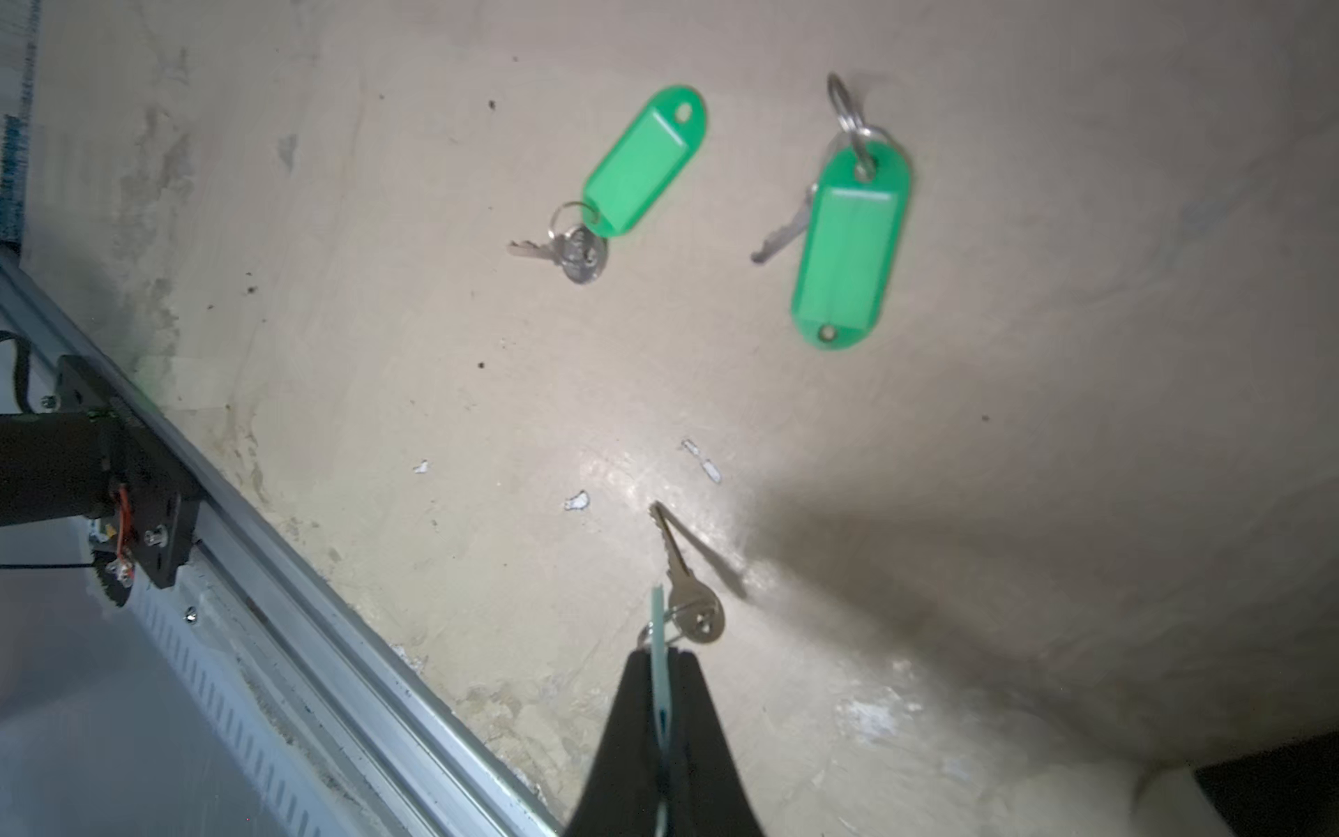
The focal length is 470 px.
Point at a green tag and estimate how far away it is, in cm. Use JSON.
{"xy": [657, 144], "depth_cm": 14.6}
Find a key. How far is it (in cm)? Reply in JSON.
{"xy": [694, 605], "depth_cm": 14.6}
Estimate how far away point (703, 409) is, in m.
0.147
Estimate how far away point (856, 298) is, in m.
0.124
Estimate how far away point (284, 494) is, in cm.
24.9
